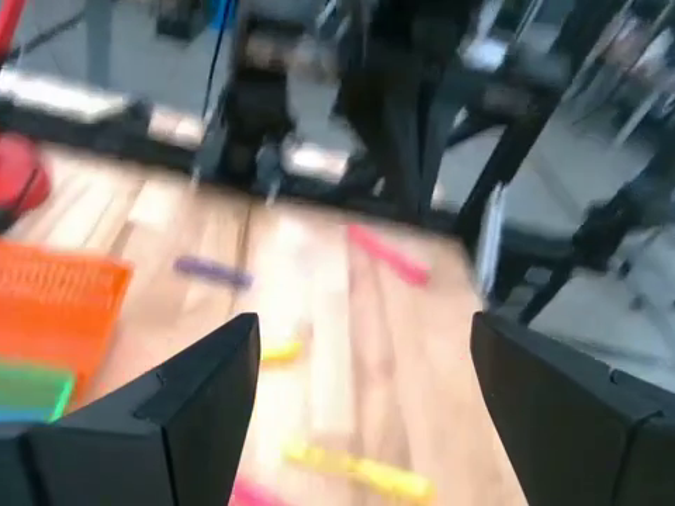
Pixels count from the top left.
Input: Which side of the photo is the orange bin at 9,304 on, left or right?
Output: Left.
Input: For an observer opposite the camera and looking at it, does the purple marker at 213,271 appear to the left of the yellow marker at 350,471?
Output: No.
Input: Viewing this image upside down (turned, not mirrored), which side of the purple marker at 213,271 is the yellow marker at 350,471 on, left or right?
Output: Left.
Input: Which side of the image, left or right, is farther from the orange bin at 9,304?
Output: Right.
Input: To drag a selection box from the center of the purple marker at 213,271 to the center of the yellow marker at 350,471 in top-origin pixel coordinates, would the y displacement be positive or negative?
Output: Positive.
